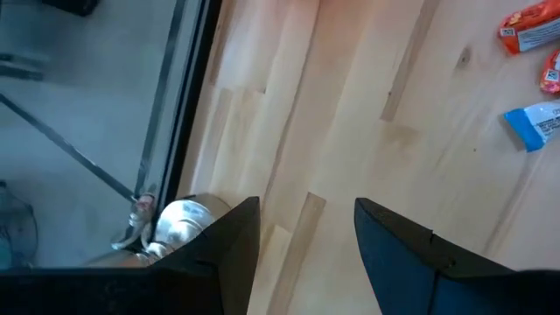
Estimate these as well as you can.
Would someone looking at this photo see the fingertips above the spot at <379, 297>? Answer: Yes
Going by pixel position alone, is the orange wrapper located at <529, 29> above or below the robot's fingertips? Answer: Above
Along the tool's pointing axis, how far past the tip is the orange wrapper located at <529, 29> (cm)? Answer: About 12.0 centimetres
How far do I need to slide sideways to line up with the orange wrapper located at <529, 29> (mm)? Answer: 163 millimetres right
